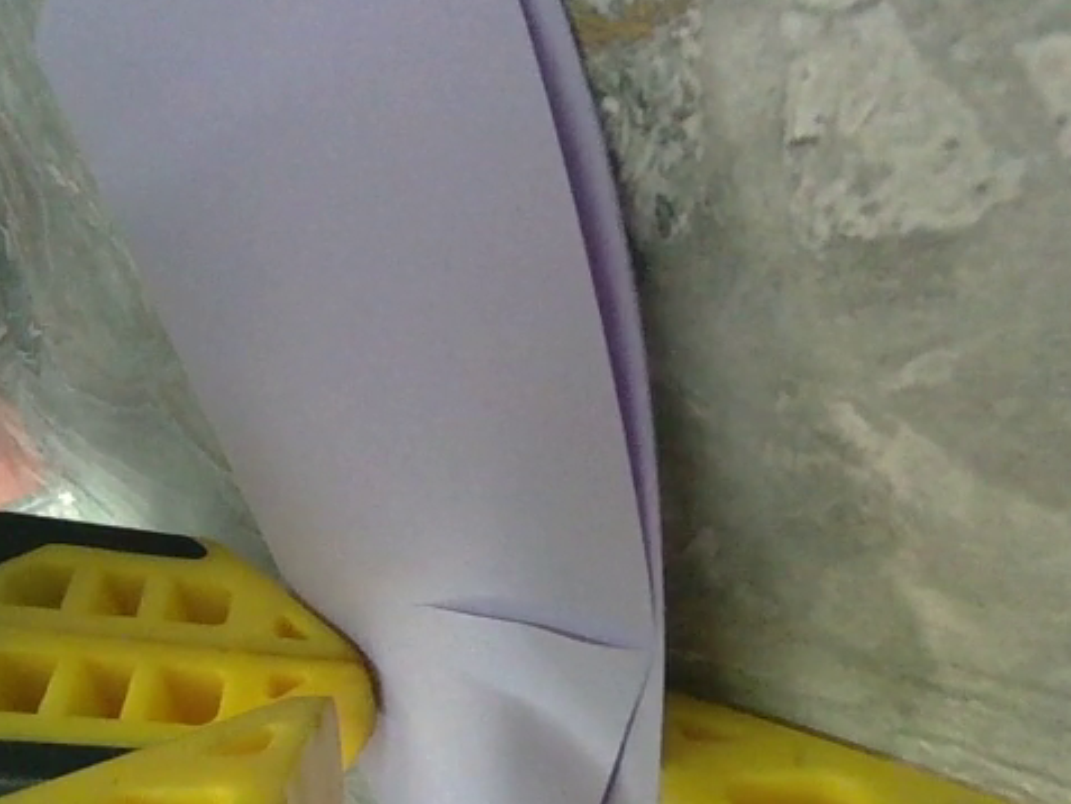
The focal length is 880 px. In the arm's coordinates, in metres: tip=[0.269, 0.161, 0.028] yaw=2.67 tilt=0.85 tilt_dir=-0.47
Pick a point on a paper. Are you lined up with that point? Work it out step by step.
Paper: at (290, 52)
Spot straight below the gripper: (549, 680)
Gap right in the picture: about -0.040 m
Gap up in the picture: about 0.066 m
Picture right, in the arm's axes = (cos(yaw), sin(yaw)) = (cos(2.67), sin(2.67)) = (-0.891, 0.454)
Picture up, in the arm's axes = (-sin(yaw), cos(yaw)) = (-0.454, -0.891)
Move = gap right * picture right + gap up * picture up = -0.040 * (-0.891, 0.454) + 0.066 * (-0.454, -0.891) = (0.006, -0.077) m
Goal = tip + move = (0.269, 0.161) + (0.006, -0.077) = (0.275, 0.084) m
Distance to move = sqrt(0.006^2 + (-0.077)^2) = 0.077 m
Lined up (within 0.02 m)? 0.077 >= 0.02, so no
